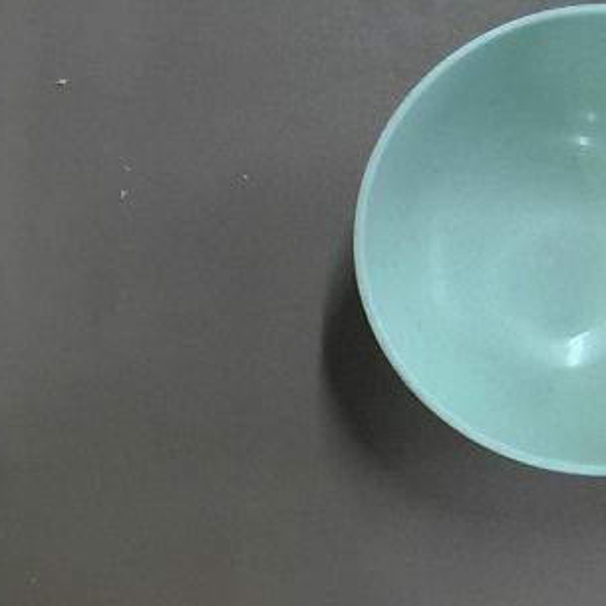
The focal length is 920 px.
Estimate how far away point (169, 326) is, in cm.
34.1
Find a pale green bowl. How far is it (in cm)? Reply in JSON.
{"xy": [579, 237], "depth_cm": 31.2}
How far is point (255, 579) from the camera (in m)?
0.330
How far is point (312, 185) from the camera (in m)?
0.334
